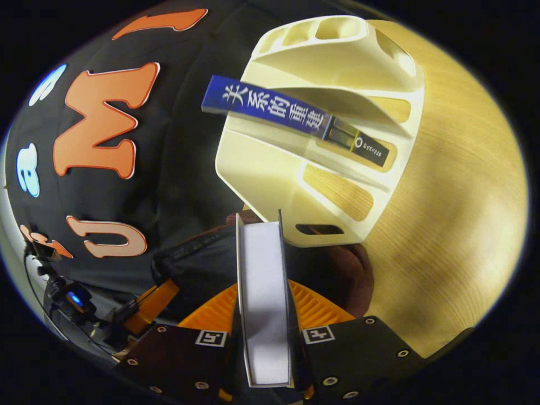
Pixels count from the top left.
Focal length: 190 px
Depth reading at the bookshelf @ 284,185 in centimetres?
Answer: 36.9 centimetres
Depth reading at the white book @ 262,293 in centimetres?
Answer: 10.1 centimetres
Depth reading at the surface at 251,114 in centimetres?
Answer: 12.7 centimetres
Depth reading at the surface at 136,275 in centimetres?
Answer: 61.8 centimetres
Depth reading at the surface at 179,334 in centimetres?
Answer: 5.5 centimetres
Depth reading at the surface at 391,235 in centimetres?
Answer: 19.7 centimetres
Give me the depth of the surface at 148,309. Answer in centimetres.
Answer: 14.9 centimetres
